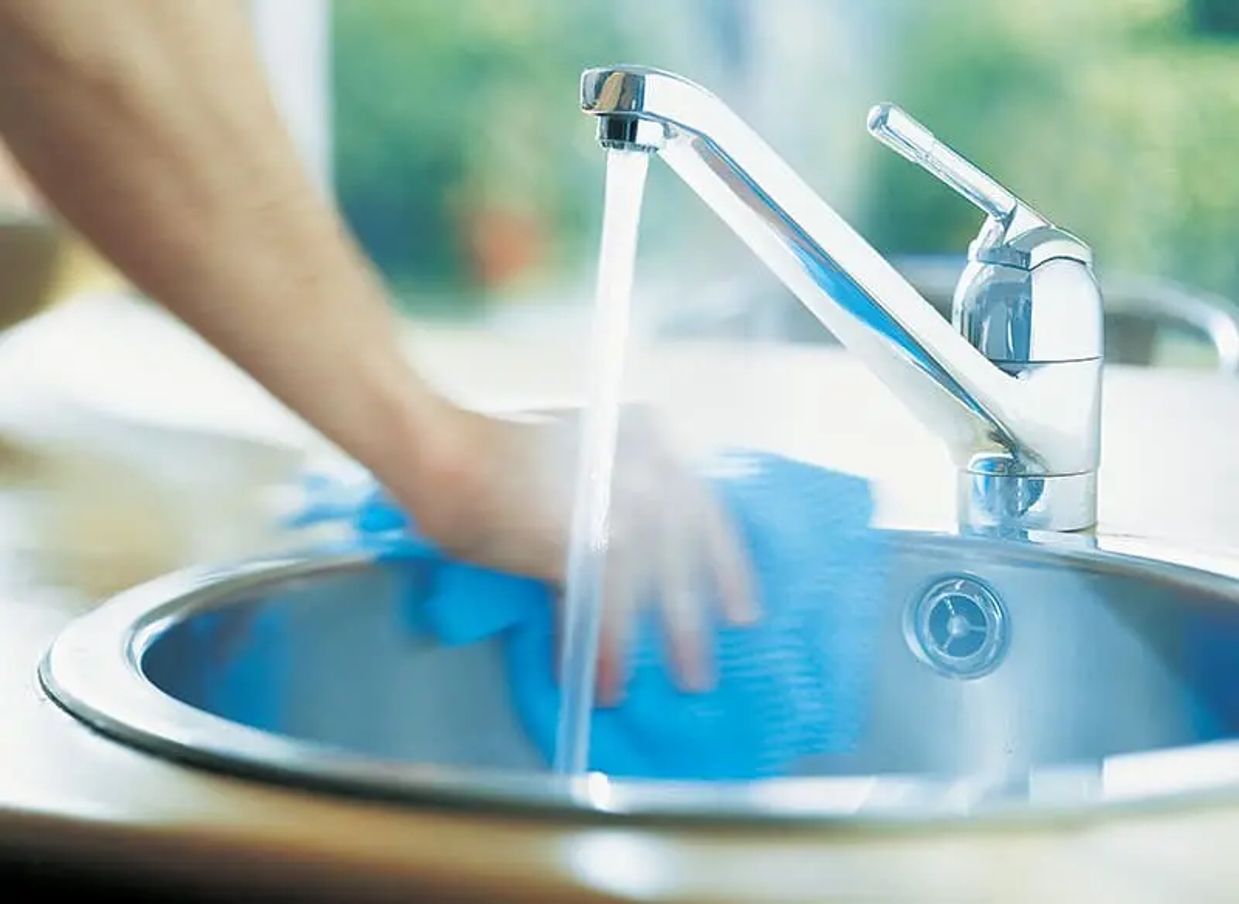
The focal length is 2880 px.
3D distance between the blue dish towel at pixel (753, 666) and the kitchen faucet at pixel (878, 313) (meters): 0.19
estimated depth of the drain strainer (meters): 1.40
the kitchen faucet depth value (meters): 1.30
pixel (293, 593) depth from viewpoint (meters): 1.39
